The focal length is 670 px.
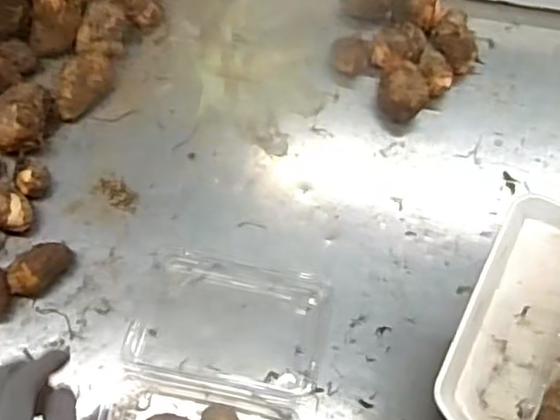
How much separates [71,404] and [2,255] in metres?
0.244

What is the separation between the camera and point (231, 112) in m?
0.721

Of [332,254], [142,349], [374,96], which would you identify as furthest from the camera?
[374,96]

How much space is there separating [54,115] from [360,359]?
1.326 feet

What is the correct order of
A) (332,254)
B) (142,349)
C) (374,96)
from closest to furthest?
1. (142,349)
2. (332,254)
3. (374,96)

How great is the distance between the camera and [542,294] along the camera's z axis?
1.750 feet

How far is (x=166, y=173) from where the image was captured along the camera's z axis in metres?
0.692

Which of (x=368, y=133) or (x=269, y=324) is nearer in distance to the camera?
(x=269, y=324)

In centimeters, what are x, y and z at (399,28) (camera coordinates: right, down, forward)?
(12.7, -19.1, 75.5)

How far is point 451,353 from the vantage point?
49.7 cm

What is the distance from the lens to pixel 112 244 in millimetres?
656

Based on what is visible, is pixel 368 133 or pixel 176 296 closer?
pixel 176 296

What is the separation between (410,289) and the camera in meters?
0.652

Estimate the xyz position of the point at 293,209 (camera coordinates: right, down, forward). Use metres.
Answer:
(0.013, 0.001, 0.680)

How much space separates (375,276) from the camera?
2.156 ft

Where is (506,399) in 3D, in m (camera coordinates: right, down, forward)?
(0.169, 0.143, 0.494)

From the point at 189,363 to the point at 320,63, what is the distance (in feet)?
1.148

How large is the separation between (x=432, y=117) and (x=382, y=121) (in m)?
0.056

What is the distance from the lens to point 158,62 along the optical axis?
74.3 centimetres

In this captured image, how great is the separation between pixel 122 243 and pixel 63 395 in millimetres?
212

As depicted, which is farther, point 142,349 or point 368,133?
point 368,133

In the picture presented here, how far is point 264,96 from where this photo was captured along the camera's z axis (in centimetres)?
72.7
